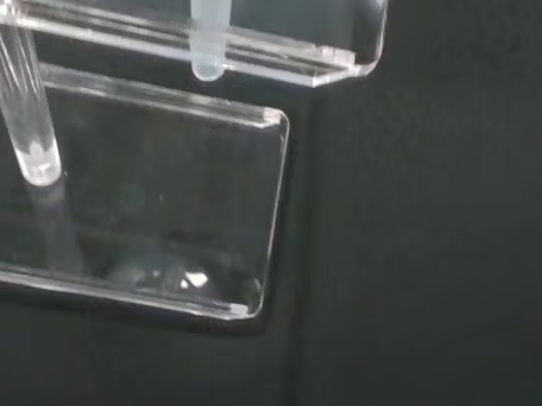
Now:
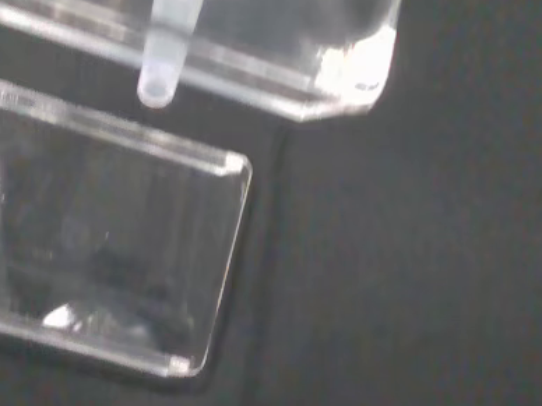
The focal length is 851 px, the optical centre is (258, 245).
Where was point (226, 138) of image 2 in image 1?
[264, 93]
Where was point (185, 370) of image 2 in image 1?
[244, 315]
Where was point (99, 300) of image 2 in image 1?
[162, 256]
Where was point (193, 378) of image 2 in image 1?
[252, 319]
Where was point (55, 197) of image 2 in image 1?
[111, 166]
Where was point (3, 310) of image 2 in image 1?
[77, 275]
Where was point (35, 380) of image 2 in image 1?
[112, 333]
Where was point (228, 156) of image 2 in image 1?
[266, 111]
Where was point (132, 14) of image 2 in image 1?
[156, 10]
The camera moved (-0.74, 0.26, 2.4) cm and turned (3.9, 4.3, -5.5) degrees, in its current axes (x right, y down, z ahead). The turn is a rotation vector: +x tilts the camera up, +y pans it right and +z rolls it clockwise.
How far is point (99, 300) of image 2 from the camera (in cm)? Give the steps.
Match in image 1: (162, 256)
Lens distortion: small
Corrected for the turn = (162, 256) rotated by (-3.9, -4.3, 5.5) degrees = (93, 302)
Shift in x = 93 - 99 = -6 px, too small to triangulate
Depth ~ 31.9 cm
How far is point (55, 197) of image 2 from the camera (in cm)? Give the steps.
Match in image 1: (111, 166)
Lens distortion: small
Corrected for the turn = (111, 166) rotated by (-3.9, -4.3, 5.5) degrees = (51, 206)
Shift in y = 206 - 197 = 9 px, too small to triangulate
Depth ~ 32.9 cm
